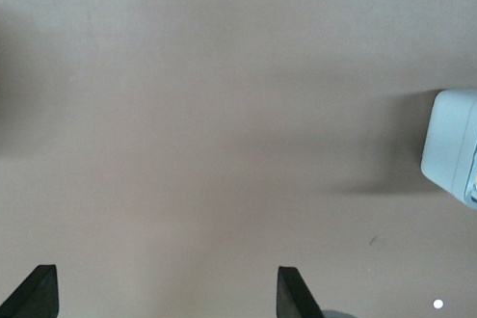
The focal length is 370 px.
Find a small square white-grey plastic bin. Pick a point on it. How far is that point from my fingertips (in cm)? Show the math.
Where the fingertips would meet: pixel (167, 290), depth ≈ 16.4 cm
Small square white-grey plastic bin: pixel (463, 120), depth ≈ 49.4 cm
Forward = object depth − fingertip depth = 49.4 − 16.4 = 33.0 cm
Right of the fingertips ≈ 37.4 cm
Down from the fingertips ≈ -10.1 cm
Distance = √(forward² + right² + down²) = √(33.0² + 37.4² + (-10.1)²) = 50.9 cm
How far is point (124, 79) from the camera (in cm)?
57.5
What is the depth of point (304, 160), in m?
0.605
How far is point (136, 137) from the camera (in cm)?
60.2
